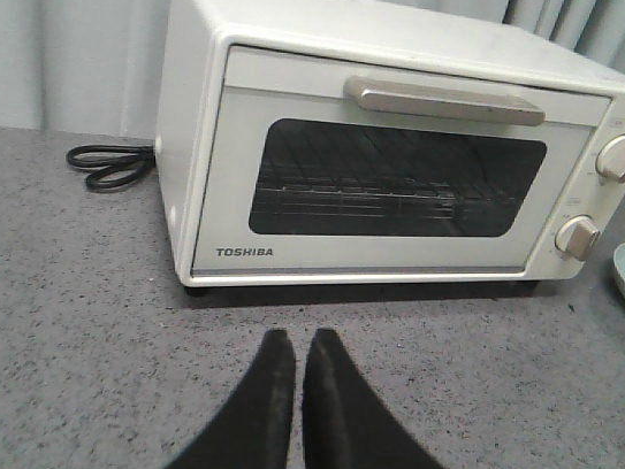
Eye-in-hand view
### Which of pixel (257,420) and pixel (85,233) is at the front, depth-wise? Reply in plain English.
Comparing pixel (257,420) with pixel (85,233), the nearer to the camera is pixel (257,420).

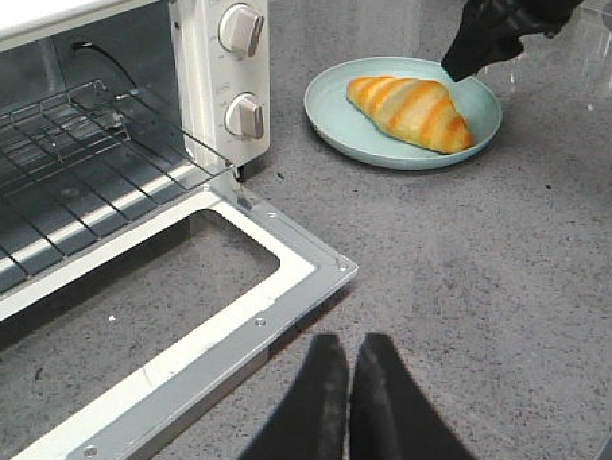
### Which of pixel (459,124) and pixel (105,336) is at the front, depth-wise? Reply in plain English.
Comparing pixel (459,124) with pixel (105,336), the nearer to the camera is pixel (105,336).

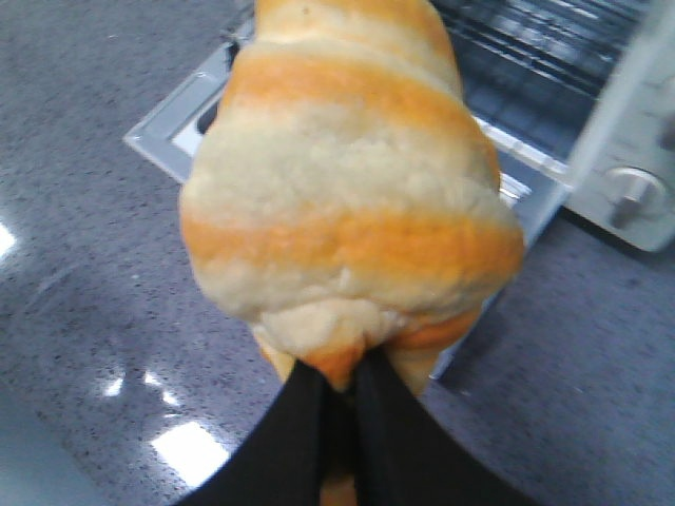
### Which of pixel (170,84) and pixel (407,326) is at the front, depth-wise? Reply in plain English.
Comparing pixel (170,84) with pixel (407,326), the nearer to the camera is pixel (407,326).

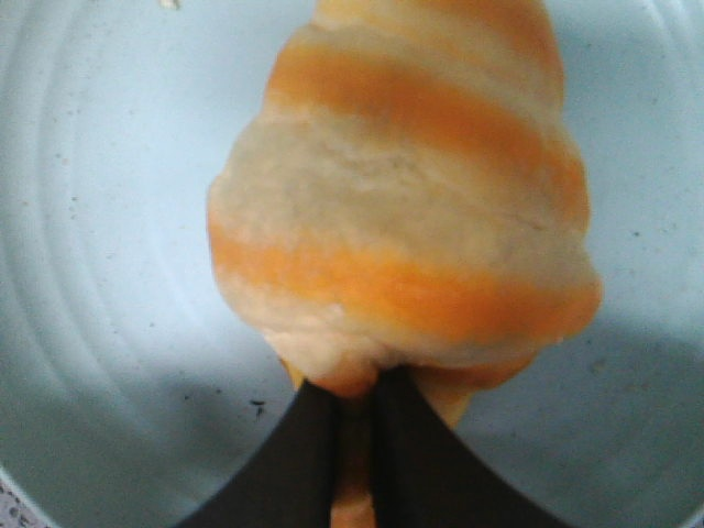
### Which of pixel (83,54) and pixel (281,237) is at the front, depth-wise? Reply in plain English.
Comparing pixel (83,54) with pixel (281,237), the nearer to the camera is pixel (281,237).

